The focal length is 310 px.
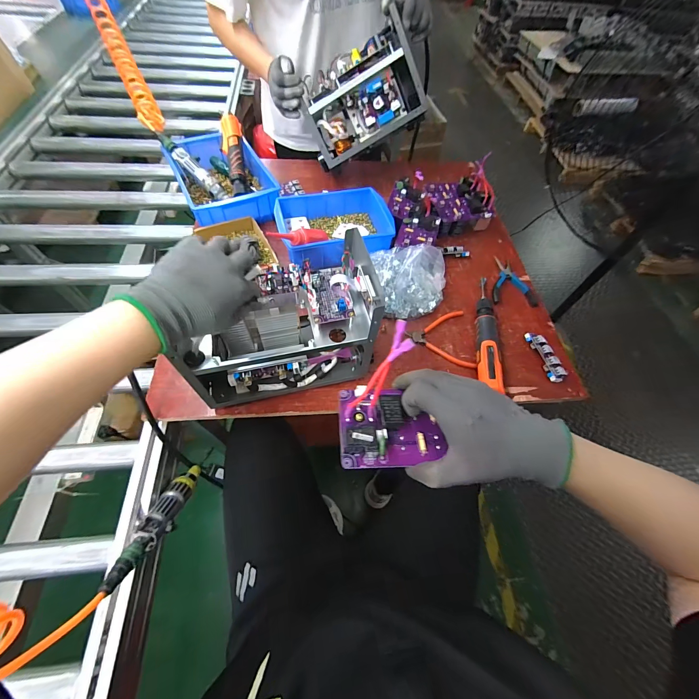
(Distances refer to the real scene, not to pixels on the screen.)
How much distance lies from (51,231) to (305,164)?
0.73 m

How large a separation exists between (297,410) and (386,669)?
0.35 meters

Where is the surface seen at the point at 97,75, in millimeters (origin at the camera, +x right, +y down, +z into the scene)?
(-1104, -1201, 1346)

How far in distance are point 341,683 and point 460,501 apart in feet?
1.72

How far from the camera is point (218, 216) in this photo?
70.0 centimetres

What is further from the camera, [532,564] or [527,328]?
[532,564]

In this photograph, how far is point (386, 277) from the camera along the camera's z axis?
65.2 cm

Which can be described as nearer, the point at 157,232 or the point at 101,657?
the point at 101,657

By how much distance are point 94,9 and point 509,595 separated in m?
2.30

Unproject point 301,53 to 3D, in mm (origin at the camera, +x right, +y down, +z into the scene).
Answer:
(-122, -753, 783)

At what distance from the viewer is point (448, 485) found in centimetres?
27.7

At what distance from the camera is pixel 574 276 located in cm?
187.5

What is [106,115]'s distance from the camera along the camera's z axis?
1.30 metres

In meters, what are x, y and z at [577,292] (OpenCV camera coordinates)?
(1.033, -0.257, 1.392)

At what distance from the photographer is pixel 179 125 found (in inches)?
49.76

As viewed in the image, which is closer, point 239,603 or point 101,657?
point 101,657

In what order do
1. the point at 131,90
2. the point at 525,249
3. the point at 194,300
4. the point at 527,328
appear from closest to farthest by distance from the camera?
the point at 194,300 → the point at 527,328 → the point at 131,90 → the point at 525,249

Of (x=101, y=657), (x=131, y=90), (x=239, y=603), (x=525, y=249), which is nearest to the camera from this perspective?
(x=101, y=657)

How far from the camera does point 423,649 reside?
230 mm

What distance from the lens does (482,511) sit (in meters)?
1.18

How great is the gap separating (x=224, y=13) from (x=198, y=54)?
149.2 cm

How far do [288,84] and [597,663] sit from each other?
1.85 metres

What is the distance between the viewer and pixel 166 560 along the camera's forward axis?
4.041ft
